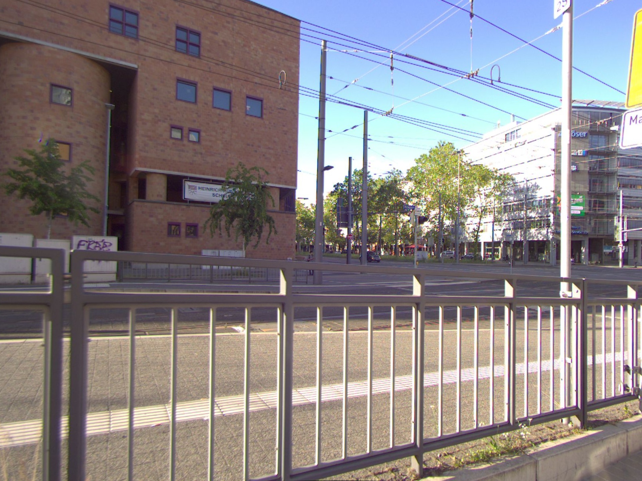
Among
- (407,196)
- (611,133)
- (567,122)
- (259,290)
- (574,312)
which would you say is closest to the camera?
(567,122)

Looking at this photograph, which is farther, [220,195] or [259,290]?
[220,195]

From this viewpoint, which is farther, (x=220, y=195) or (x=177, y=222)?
(x=177, y=222)

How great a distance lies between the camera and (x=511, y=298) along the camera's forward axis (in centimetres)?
1149

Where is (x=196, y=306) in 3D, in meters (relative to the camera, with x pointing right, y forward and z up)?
(-2.79, 9.04, -1.43)

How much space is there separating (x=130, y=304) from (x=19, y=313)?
2074mm

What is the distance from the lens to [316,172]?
1636cm

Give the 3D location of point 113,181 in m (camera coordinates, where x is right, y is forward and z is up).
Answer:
(-16.58, 32.69, 4.53)

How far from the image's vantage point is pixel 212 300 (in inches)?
394

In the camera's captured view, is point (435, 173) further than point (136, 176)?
Yes

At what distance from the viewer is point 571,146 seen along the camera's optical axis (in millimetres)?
2626

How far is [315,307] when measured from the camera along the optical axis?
9.17 meters

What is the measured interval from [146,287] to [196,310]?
8.63ft

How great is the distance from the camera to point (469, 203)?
61206 millimetres

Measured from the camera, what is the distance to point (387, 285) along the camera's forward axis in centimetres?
1484

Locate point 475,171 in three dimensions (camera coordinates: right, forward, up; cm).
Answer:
(2381, 5960, 1015)

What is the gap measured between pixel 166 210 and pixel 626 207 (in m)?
69.8

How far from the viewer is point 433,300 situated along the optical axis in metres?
10.6

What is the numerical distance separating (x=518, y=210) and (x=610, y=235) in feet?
47.8

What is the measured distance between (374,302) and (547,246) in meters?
64.5

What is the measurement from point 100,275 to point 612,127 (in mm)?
13168

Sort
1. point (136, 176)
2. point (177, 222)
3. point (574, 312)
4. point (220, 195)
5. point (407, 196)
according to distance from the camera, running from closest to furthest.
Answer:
1. point (574, 312)
2. point (220, 195)
3. point (177, 222)
4. point (136, 176)
5. point (407, 196)

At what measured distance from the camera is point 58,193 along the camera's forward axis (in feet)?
68.7
